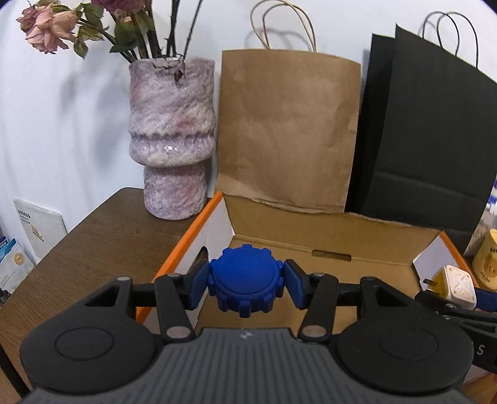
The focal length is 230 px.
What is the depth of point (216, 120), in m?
0.34
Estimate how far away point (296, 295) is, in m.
0.11
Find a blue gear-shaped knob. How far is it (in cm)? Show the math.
Location: (245, 278)
Opposite edges: (207, 280), (283, 280)
Apparent size = 283 - 207 = 76 px
Physical size ≈ 4.6 cm
Distance from the camera = focal length · physical size / apparent size = 230 · 4.6 / 76 = 13.9 cm
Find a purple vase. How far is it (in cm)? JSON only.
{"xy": [173, 115], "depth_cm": 26.4}
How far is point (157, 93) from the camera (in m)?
0.25
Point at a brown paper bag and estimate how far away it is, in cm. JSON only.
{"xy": [289, 107], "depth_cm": 29.3}
